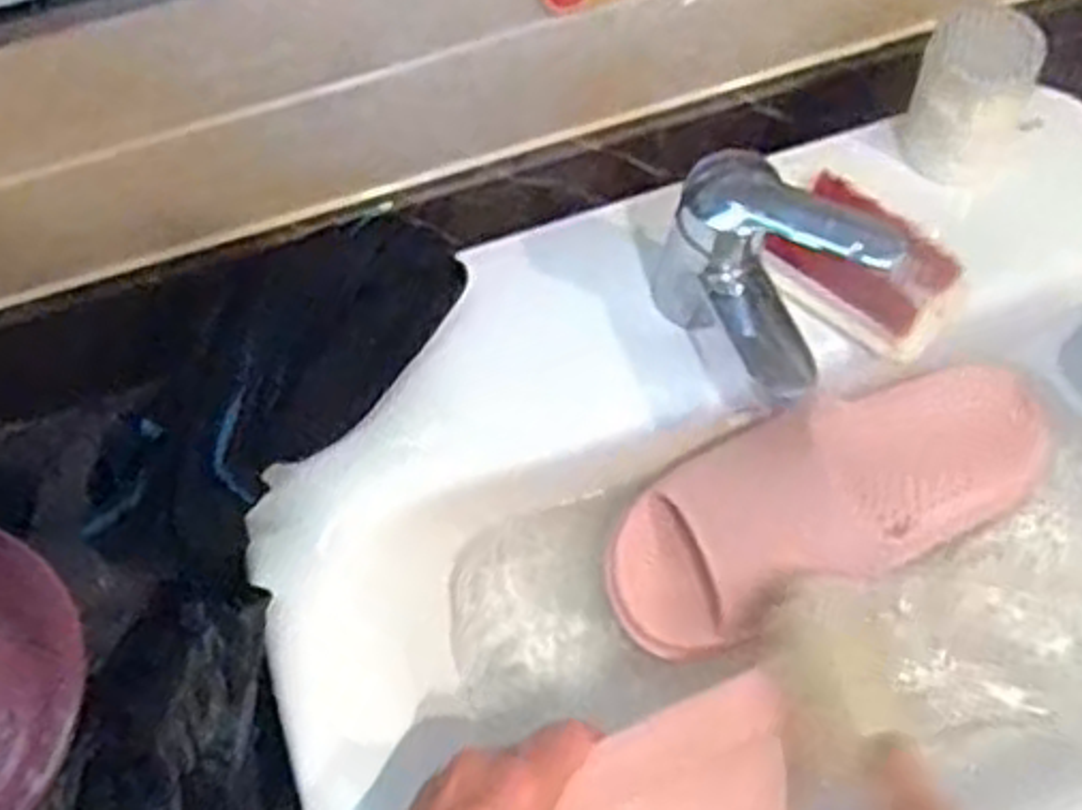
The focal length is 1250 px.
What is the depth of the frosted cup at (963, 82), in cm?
64.0
